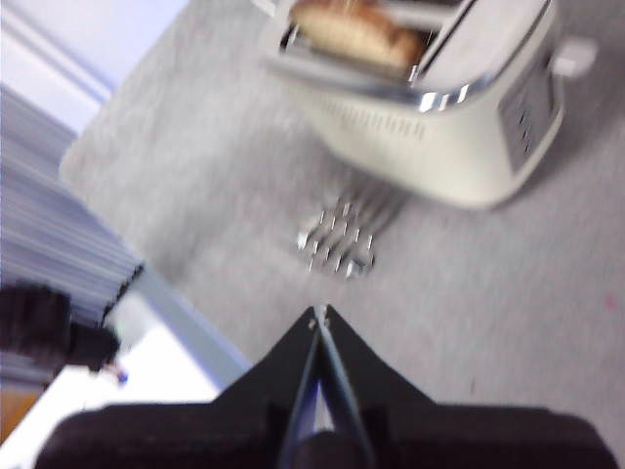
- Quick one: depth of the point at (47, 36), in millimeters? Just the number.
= 1229
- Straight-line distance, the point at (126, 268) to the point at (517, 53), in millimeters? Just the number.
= 1717
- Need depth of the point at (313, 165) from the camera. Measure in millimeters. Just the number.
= 574
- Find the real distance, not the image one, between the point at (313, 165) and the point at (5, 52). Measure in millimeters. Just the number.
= 1109
